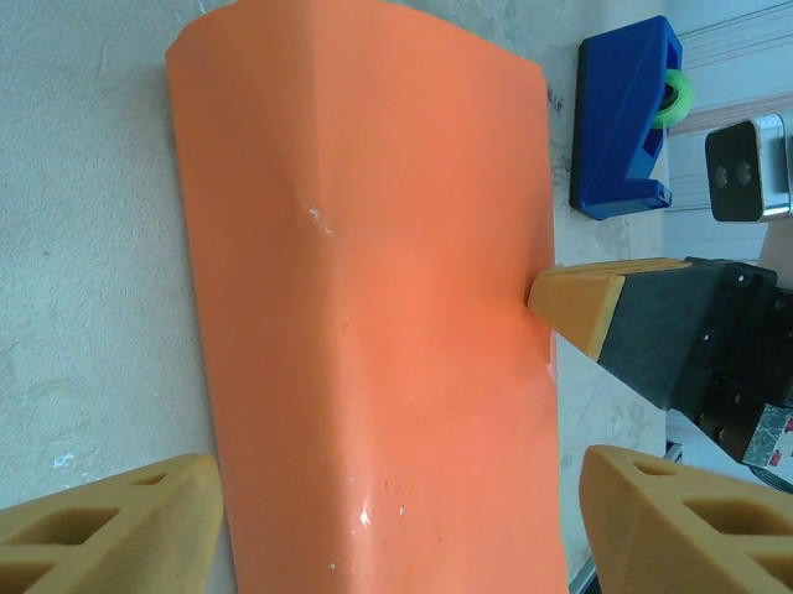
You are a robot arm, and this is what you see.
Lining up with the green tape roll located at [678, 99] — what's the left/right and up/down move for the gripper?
Right: 0.228 m, up: 0.044 m.
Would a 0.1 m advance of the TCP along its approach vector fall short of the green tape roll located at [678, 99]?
Yes.
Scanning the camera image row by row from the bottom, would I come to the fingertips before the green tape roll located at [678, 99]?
Yes.
